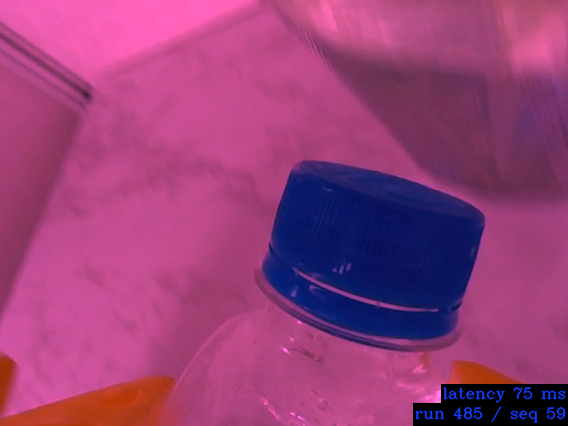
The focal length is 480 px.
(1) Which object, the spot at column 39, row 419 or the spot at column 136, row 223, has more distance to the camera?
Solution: the spot at column 136, row 223
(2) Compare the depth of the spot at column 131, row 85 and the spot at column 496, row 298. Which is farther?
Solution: the spot at column 131, row 85
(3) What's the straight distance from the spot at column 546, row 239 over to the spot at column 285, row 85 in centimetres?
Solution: approx. 29.2 centimeters
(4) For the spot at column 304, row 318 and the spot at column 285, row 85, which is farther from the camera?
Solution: the spot at column 285, row 85
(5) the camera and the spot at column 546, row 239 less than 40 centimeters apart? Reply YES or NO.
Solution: YES
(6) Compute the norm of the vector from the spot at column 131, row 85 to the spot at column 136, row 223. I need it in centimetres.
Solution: approx. 25.4 centimeters
